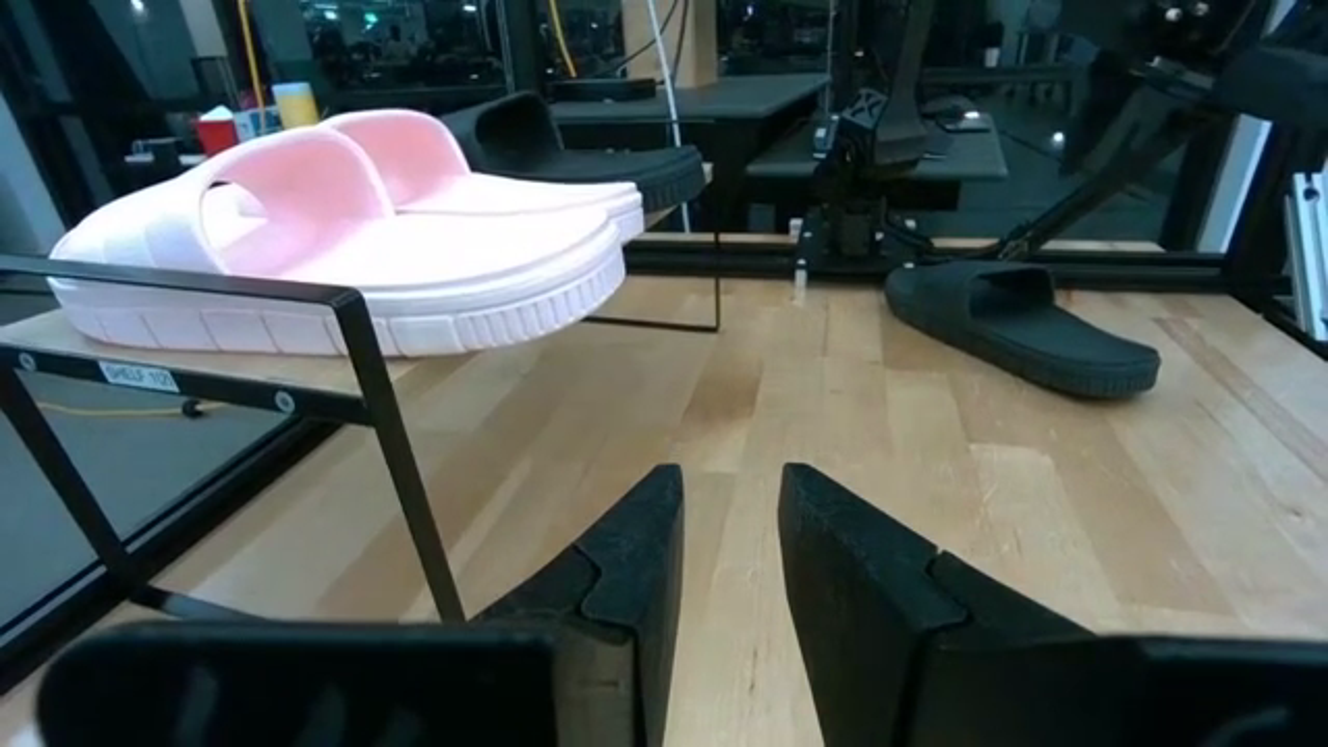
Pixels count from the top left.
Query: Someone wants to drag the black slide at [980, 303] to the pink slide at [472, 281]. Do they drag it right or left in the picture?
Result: left
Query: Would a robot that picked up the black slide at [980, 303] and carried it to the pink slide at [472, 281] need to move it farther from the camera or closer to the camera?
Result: closer
